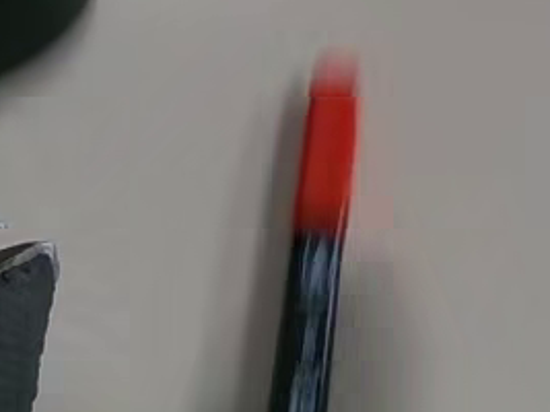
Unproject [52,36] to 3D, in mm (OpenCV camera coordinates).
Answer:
(-45, -34, 164)

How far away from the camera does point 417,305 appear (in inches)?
5.66

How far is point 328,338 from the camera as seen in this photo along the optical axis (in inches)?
5.34

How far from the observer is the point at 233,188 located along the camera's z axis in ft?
0.507

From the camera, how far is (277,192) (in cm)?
15.4

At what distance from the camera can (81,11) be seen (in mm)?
169

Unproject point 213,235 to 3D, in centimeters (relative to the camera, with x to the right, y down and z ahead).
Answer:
(-1.1, 0.6, 15.0)

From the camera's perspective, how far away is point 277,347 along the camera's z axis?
137 mm

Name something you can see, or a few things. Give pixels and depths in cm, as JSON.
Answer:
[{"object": "marker", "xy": [307, 322], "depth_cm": 13.6}]

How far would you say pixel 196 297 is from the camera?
0.144 metres

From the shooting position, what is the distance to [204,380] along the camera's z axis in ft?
0.451
